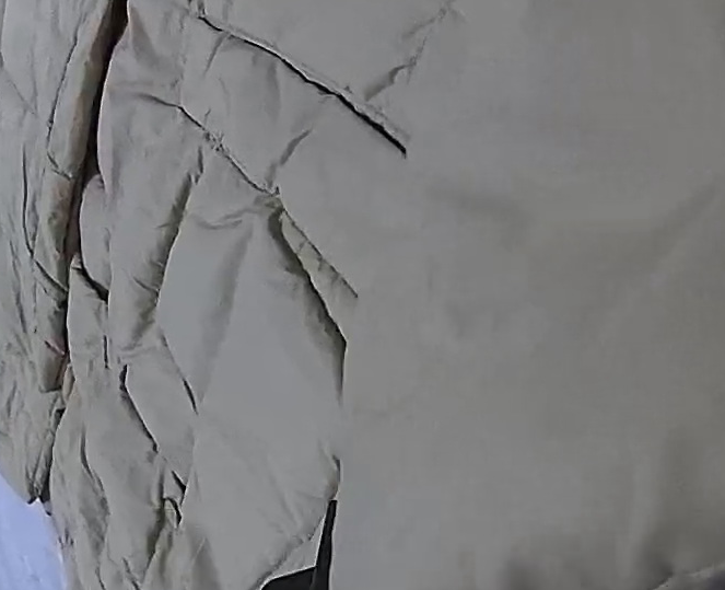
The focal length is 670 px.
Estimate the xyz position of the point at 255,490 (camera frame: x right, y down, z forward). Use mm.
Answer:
(-32, 58, 193)

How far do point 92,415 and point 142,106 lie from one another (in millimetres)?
170

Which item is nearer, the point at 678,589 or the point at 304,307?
the point at 678,589

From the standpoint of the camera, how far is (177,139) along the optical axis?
0.779 ft

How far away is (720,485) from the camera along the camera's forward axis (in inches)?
2.13

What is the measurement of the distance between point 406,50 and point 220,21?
98 millimetres

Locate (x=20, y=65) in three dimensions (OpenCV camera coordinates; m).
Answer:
(-0.203, -0.140, 0.348)

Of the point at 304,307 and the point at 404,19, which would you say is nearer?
the point at 404,19

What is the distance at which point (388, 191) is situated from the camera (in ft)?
0.476

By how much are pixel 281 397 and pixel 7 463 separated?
0.433m

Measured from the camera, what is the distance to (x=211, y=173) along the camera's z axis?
0.212 m

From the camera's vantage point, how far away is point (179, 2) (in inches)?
9.02

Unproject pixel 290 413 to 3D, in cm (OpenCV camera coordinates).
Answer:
(-1.9, 3.1, 17.5)

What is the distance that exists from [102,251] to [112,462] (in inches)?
4.22

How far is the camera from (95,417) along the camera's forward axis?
1.079 ft

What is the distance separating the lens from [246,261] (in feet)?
0.630

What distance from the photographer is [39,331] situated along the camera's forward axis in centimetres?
41.1

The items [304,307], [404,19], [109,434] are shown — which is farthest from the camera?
[109,434]

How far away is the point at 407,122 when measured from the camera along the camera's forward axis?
141 millimetres

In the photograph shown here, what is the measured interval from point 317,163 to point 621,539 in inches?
4.90

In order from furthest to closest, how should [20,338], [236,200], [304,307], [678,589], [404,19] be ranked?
[20,338] → [236,200] → [304,307] → [404,19] → [678,589]

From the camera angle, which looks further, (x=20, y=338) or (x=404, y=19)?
(x=20, y=338)
